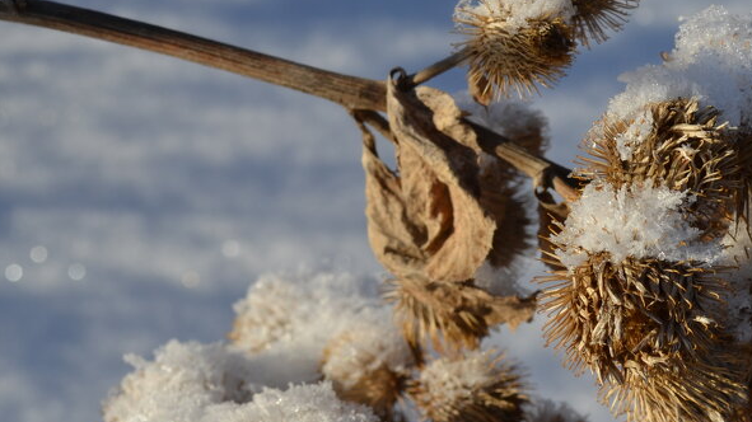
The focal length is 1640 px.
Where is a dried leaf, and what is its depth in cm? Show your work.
Location: (434, 223)
Edge pixels: (407, 92), (462, 345)
Apparent size = sqrt((462 - 407)^2 + (345 - 92)^2) = 259 px
Physical size ≈ 3.5 cm
Depth = focal length * physical size / apparent size = 1640 * 3.5 / 259 = 22.2 cm
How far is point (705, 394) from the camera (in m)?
0.20
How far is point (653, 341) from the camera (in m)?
0.19
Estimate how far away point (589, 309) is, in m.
0.20
